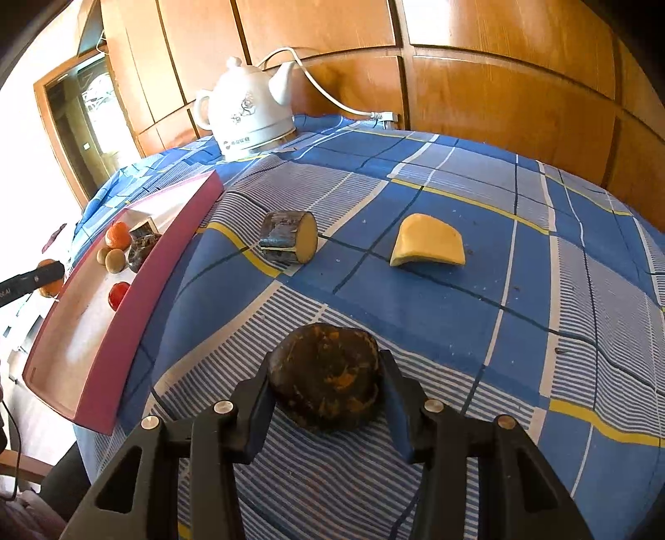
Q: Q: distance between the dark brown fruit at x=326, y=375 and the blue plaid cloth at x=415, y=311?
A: 6.6 centimetres.
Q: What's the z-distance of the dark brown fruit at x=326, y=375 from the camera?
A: 9.9 centimetres.
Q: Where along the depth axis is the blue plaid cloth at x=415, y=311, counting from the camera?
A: 13.6 centimetres.
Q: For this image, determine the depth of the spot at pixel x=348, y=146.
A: 31.9 centimetres.
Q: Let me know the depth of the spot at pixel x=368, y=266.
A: 16.4 centimetres.
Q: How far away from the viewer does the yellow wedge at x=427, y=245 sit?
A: 13.9 centimetres.
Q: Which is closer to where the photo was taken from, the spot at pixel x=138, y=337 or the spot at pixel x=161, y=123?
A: The spot at pixel x=138, y=337.
